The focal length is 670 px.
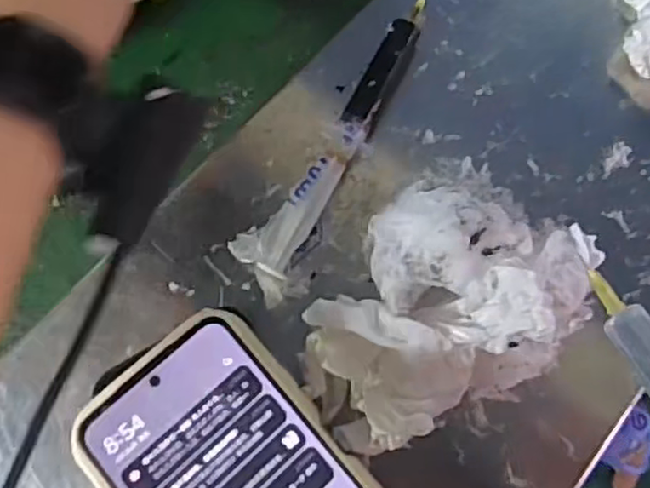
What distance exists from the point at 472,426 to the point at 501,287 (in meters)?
0.07

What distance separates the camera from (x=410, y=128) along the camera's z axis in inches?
13.81

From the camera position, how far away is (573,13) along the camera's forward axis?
0.36 metres

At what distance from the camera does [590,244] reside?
0.31m

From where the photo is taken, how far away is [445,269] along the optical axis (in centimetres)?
28.9

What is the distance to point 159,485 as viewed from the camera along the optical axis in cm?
29.6

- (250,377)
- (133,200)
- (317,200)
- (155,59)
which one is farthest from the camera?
(155,59)

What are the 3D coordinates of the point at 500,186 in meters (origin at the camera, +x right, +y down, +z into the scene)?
(0.090, -0.029, 0.337)

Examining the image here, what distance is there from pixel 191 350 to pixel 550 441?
0.23 meters

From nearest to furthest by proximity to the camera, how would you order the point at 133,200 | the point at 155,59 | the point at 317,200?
the point at 133,200 < the point at 317,200 < the point at 155,59

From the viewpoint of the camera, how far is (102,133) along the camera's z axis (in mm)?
266

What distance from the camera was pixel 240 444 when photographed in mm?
298

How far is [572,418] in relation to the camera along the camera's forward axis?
16.05 inches

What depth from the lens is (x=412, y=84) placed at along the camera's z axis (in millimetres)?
358

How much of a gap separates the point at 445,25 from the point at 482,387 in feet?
0.64

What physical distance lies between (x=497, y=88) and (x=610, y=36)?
7.6cm

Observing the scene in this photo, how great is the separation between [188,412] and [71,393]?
0.06 metres

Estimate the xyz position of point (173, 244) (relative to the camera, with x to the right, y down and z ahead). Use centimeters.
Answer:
(-7.3, -0.1, 34.4)

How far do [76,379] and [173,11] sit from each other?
0.22 metres

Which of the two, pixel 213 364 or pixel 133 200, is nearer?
pixel 133 200

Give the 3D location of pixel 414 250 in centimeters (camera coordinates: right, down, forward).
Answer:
(4.0, 0.3, 29.3)

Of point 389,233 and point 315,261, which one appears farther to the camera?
point 315,261

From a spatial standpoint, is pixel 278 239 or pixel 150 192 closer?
pixel 150 192
